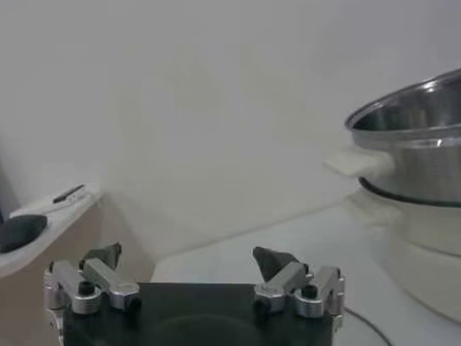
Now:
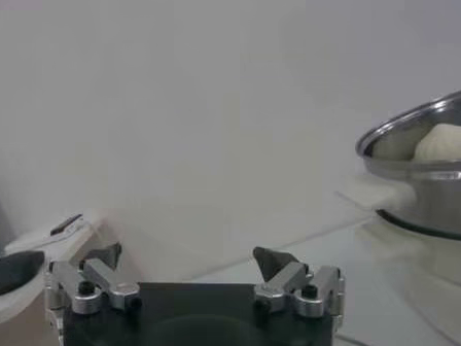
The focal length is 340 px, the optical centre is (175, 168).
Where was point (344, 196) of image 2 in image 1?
[329, 165]
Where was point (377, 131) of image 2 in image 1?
[367, 108]
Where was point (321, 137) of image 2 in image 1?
[318, 116]
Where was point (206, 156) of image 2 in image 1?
[205, 131]
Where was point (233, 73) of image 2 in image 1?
[234, 50]
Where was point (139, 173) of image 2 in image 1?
[140, 147]
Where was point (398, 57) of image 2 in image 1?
[398, 38]
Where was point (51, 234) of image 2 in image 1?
[54, 202]
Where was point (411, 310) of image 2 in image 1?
[390, 279]
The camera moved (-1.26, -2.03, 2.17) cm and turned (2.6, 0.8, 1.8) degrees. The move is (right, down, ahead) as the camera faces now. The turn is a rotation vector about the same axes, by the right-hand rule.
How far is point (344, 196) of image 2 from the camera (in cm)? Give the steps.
Same point in image 1: (329, 165)
Lens distortion: small
Corrected for the turn = (329, 165) rotated by (-2.6, -0.8, -1.8) degrees = (323, 176)
Shift in x = 323 - 344 = -21 px
Pixels from centre = 323 - 175 = 148 px
Depth = (focal length * move right - pixels from centre * move ahead) / shift = (340 * (-1.26) - 148 * 2.17) / (-21) = (-428.4 - 321.16) / (-21) = -749.56 / (-21) = 35.7 cm
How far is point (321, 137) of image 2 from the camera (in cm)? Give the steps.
Same point in image 1: (318, 116)
Lens distortion: small
Corrected for the turn = (318, 116) rotated by (-2.6, -0.8, -1.8) degrees = (310, 128)
Shift in x = 310 - 321 = -11 px
Pixels from centre = 310 - 175 = 135 px
Depth = (focal length * move right - pixels from centre * move ahead) / shift = (340 * (-1.26) - 135 * 2.17) / (-11) = (-428.4 - 292.95) / (-11) = -721.35 / (-11) = 65.6 cm
